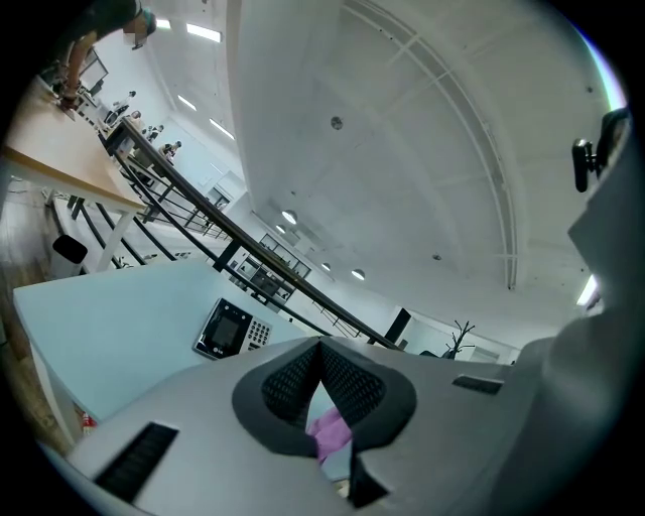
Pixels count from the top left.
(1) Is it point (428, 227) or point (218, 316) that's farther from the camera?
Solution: point (428, 227)
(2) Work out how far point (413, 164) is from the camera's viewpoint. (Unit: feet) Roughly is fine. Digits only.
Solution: 7
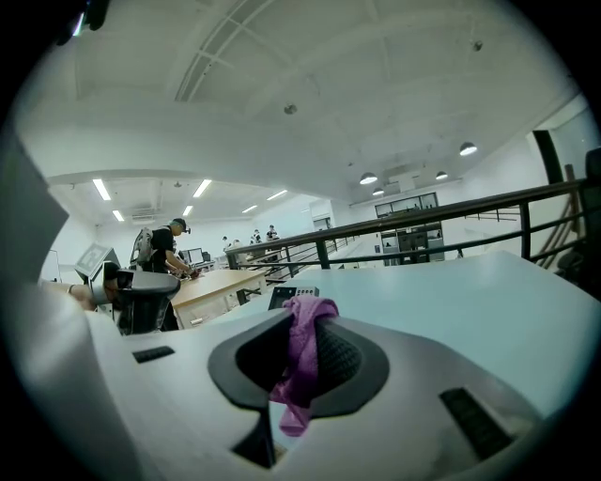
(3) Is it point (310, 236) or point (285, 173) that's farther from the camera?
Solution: point (285, 173)
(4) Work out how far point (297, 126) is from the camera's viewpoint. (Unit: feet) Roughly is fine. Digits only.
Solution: 9
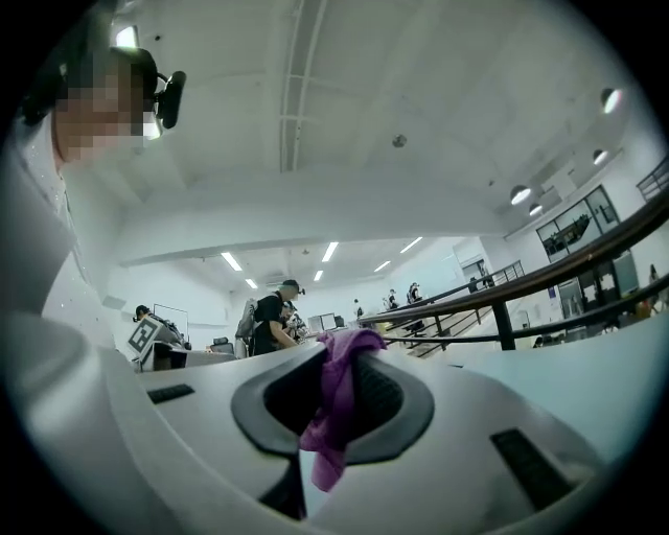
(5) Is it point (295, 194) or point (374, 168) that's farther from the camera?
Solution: point (374, 168)
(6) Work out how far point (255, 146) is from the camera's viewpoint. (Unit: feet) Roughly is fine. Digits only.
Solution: 6
